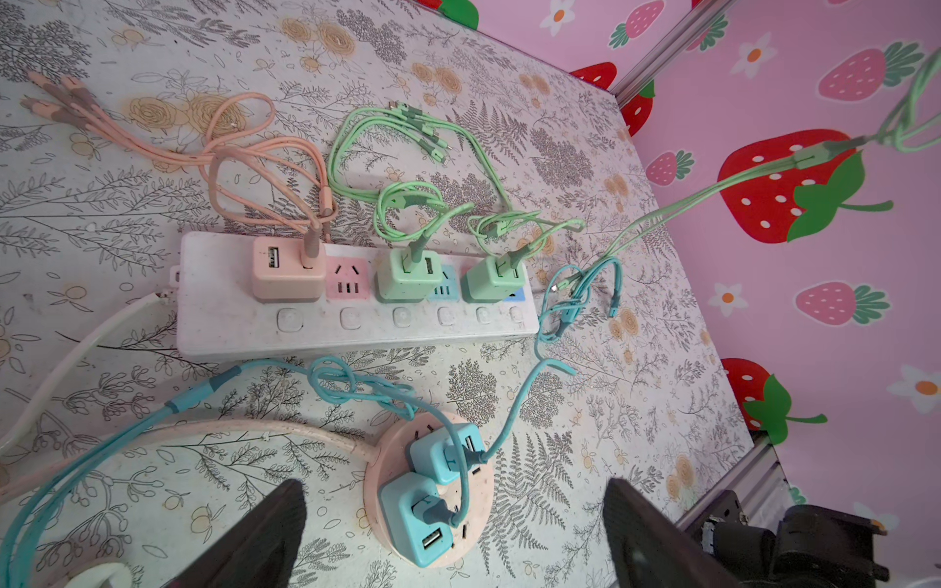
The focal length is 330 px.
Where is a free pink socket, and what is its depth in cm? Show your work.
Position in the image: (347, 277)
Edges: (348, 257), (348, 299)
Size in the image = 299 − 257 = 42 px
Actual size ≈ 3.3 cm
Depth = focal length × actual size / size in the image = 330 × 3.3 / 42 = 25.9 cm
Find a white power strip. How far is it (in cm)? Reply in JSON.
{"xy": [357, 326], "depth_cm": 25.2}
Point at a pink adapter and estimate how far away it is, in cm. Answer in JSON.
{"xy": [287, 275], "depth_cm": 19.4}
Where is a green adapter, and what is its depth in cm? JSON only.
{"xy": [408, 277], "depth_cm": 23.6}
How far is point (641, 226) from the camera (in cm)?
60.6
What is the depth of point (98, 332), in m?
0.19
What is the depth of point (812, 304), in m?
0.55
